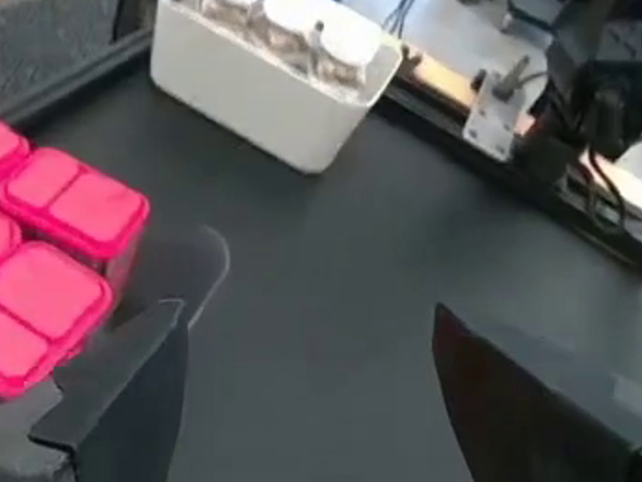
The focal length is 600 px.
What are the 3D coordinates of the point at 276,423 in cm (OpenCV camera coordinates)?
(-2.7, 10.5, 34.8)

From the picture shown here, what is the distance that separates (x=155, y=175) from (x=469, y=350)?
382 millimetres

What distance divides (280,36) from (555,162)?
314 mm

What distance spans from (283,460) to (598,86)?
0.429 metres

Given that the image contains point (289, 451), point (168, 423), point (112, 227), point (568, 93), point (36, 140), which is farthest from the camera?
point (568, 93)

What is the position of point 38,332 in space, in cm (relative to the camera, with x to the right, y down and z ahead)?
(-11.3, 3.6, 22.9)

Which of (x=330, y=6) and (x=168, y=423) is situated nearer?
(x=168, y=423)

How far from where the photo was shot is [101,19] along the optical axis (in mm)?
1028

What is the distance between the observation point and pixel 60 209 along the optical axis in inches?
10.71

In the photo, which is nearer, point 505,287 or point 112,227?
point 112,227

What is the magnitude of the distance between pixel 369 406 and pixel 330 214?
0.167 m

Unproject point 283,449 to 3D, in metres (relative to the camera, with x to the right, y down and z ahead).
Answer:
(-0.022, 0.117, 0.339)

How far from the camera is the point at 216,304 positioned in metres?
0.387

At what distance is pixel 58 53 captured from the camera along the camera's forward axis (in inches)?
36.38

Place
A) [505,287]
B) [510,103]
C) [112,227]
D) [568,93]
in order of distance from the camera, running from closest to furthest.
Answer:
[112,227] → [505,287] → [568,93] → [510,103]

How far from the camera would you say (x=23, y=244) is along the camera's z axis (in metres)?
0.254

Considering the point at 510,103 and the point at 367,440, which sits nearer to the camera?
the point at 367,440

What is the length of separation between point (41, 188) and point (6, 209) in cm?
1.9

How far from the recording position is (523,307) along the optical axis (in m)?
0.514

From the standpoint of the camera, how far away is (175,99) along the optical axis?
509 mm

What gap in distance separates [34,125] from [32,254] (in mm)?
203

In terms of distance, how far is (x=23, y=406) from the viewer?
6.4 cm

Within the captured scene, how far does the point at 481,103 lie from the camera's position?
2.270ft
